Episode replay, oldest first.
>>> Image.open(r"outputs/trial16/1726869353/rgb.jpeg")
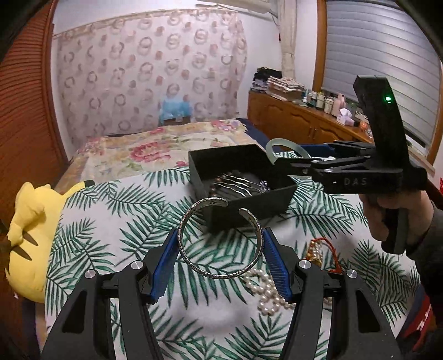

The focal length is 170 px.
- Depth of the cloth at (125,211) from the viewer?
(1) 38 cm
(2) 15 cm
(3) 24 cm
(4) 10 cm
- (3) 24 cm
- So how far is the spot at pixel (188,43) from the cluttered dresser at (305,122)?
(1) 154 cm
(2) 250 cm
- (1) 154 cm
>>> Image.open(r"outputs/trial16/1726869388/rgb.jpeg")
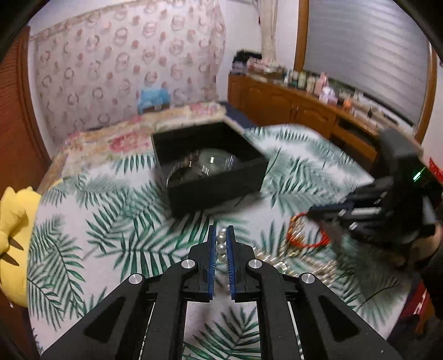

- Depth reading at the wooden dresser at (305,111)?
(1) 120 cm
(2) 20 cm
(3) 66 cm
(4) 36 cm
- (1) 120 cm
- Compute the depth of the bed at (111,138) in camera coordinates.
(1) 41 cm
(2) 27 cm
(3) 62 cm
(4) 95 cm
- (4) 95 cm
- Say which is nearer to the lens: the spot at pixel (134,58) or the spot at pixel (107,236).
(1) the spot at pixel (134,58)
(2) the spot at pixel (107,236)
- (2) the spot at pixel (107,236)
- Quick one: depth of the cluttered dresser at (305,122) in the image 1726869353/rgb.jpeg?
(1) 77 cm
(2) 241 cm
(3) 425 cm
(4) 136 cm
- (4) 136 cm
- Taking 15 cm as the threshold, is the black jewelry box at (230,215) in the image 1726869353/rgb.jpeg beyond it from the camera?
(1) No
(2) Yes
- (2) Yes
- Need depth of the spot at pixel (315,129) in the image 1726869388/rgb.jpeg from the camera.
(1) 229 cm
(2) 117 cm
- (2) 117 cm
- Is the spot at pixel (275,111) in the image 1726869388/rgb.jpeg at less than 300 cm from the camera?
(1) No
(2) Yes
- (2) Yes
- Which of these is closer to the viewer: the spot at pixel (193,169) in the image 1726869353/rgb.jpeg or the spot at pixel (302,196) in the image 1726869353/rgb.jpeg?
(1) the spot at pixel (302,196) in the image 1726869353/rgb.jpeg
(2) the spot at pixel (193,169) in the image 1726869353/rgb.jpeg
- (2) the spot at pixel (193,169) in the image 1726869353/rgb.jpeg
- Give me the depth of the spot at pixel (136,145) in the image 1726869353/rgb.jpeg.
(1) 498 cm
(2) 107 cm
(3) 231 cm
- (2) 107 cm
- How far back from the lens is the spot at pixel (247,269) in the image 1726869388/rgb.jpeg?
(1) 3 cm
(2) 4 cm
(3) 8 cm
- (3) 8 cm
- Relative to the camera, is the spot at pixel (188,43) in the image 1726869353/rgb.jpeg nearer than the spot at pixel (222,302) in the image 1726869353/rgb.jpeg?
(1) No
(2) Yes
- (1) No
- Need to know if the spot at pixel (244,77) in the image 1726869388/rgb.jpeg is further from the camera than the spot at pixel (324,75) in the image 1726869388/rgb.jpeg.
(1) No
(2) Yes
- (2) Yes
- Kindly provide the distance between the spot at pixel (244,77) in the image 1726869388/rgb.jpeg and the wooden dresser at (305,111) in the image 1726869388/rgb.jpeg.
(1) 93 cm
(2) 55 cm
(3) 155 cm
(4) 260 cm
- (1) 93 cm
